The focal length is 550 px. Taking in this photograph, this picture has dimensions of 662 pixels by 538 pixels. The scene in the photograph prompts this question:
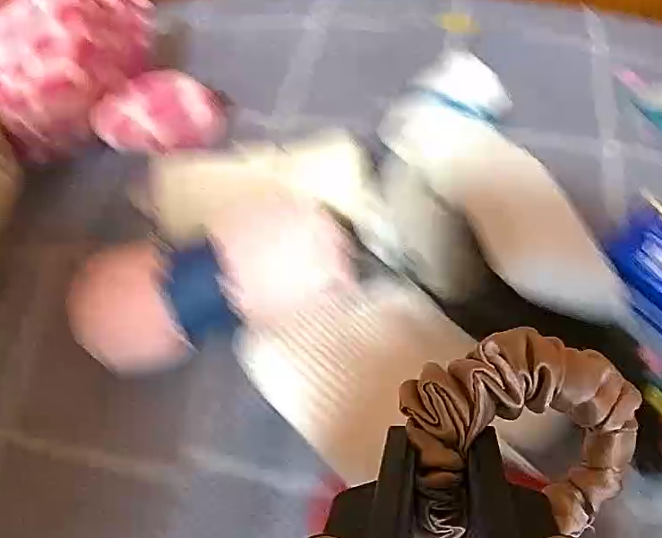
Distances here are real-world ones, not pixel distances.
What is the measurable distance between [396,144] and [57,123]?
192 mm

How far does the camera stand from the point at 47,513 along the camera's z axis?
0.22 meters

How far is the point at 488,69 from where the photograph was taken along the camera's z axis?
35.8 centimetres

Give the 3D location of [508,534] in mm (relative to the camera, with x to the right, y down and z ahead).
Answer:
(27, 43, 79)

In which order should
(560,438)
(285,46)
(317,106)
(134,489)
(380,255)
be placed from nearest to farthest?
1. (560,438)
2. (134,489)
3. (380,255)
4. (317,106)
5. (285,46)

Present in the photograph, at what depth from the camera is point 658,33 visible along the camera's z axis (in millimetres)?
387

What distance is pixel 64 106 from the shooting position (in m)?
0.27

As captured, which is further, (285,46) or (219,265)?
(285,46)

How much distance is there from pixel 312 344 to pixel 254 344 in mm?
26

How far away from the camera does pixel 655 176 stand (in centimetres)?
30.1

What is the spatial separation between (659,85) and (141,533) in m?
0.44

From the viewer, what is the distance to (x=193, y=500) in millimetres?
224

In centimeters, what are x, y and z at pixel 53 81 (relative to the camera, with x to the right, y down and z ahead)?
(-15.6, -10.1, 26.3)

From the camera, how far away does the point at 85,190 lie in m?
0.33

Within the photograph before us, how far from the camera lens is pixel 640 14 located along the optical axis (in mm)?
396

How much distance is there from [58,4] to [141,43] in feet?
0.23

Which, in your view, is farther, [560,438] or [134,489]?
[134,489]

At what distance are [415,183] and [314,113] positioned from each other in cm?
10.6

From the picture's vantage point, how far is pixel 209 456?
23.5 centimetres

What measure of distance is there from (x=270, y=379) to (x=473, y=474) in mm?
141

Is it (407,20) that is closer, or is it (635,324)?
(635,324)

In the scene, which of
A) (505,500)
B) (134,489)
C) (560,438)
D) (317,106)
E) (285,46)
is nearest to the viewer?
(505,500)

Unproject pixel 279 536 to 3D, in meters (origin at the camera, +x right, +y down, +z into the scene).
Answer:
(-0.026, 0.111, 0.212)
